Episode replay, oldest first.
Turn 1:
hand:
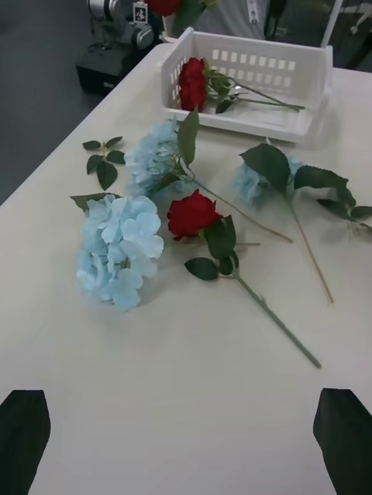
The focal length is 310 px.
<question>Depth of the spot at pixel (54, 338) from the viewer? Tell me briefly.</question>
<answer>Its depth is about 410mm.</answer>
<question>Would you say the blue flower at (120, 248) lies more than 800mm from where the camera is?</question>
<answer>no</answer>
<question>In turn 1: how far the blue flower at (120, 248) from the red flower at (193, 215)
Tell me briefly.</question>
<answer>About 130mm apart.</answer>
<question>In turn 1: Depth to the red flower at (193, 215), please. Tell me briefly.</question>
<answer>The depth is 464mm.</answer>
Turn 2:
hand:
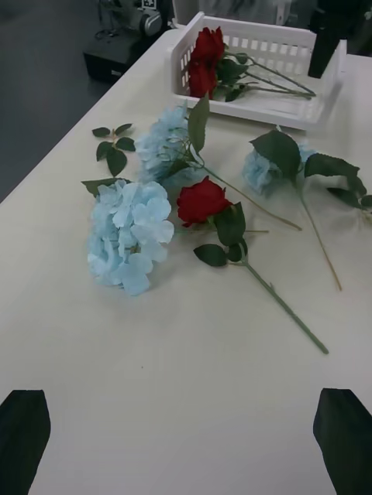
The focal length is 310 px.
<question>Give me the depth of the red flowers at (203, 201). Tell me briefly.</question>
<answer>It's 466mm away.</answer>
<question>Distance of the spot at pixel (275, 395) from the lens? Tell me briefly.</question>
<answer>The camera is 367mm from the spot at pixel (275, 395).</answer>
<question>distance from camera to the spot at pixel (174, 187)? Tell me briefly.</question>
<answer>Approximately 568mm.</answer>
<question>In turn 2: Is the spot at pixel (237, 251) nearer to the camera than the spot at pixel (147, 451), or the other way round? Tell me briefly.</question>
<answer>The spot at pixel (147, 451), I think.</answer>
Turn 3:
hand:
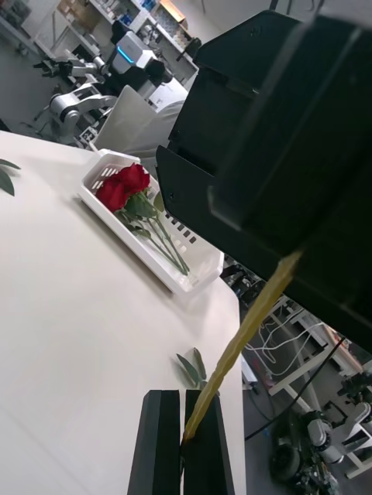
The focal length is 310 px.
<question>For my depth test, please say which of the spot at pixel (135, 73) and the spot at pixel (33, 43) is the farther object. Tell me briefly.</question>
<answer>The spot at pixel (33, 43) is farther.</answer>
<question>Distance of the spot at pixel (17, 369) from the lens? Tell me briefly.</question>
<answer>That's 288mm.</answer>
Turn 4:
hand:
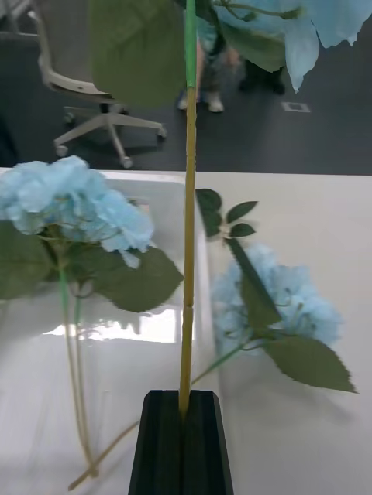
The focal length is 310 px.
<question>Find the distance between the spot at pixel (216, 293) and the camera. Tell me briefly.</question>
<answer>Approximately 426mm.</answer>
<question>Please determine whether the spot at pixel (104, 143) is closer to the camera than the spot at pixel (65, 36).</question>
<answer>no</answer>
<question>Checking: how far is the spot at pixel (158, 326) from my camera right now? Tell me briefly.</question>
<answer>Roughly 381mm from the viewpoint.</answer>
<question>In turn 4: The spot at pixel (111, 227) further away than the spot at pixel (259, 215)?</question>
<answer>no</answer>
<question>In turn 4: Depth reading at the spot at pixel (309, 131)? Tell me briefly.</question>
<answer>The camera is 2267mm from the spot at pixel (309, 131).</answer>
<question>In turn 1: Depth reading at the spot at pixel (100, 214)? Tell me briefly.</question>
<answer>Close to 430mm.</answer>
